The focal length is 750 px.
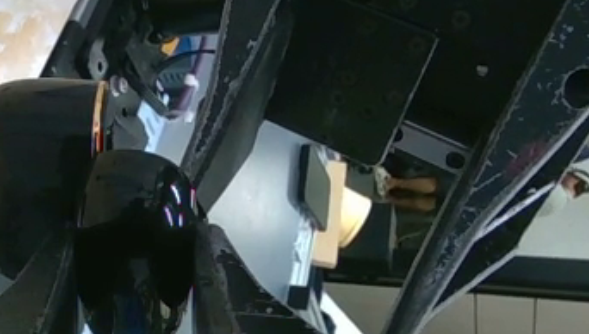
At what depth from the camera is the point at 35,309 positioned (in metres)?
0.096

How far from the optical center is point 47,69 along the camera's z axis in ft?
1.283

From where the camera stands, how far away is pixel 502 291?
4485 millimetres

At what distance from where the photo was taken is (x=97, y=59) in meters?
0.425

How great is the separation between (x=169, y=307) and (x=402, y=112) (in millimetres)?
117

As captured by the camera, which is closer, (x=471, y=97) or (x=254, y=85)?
(x=254, y=85)

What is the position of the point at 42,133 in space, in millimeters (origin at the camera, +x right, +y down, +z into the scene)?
(-47, -6, 133)

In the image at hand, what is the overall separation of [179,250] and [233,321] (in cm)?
3.5

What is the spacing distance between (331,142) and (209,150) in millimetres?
65

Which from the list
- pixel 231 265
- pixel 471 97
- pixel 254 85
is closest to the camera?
pixel 231 265

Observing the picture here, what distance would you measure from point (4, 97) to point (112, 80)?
1.029 ft

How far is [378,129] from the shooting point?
0.771ft

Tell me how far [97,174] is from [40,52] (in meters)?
0.281

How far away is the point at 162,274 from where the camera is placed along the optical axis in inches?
5.13

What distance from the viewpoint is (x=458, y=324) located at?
4627 millimetres

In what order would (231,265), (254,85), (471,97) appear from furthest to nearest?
(471,97) > (254,85) > (231,265)

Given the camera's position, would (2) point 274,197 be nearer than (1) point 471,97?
No

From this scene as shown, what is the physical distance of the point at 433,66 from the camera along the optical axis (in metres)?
0.221

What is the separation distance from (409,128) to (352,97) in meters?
0.019

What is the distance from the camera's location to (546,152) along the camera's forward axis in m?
0.184

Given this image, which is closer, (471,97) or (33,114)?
(33,114)

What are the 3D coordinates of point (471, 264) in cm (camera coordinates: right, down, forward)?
(4.7, 2.7, 21.9)

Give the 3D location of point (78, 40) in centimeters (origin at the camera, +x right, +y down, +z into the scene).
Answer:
(-12.5, -7.3, 41.5)
